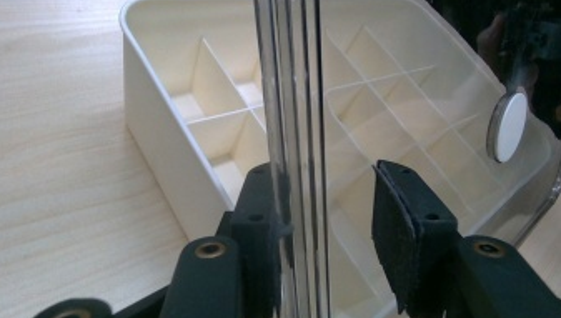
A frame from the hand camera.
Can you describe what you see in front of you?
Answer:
I see a cream plastic tray divided into compartments, resting on a pale wood-look surface. My black gripper fingers are in the foreground, with a clear, shiny upright strip between them. There is also a small white piece on the right, near a dark area.
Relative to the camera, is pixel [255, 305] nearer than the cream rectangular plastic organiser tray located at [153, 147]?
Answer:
Yep
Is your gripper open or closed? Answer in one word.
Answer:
Open
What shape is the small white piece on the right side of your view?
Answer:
It is a rounded, flat disc.
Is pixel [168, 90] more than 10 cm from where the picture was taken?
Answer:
Yep
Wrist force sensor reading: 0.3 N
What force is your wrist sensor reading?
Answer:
My wrist force sensor reads 0.3 N.
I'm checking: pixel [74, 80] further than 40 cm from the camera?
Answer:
Nope
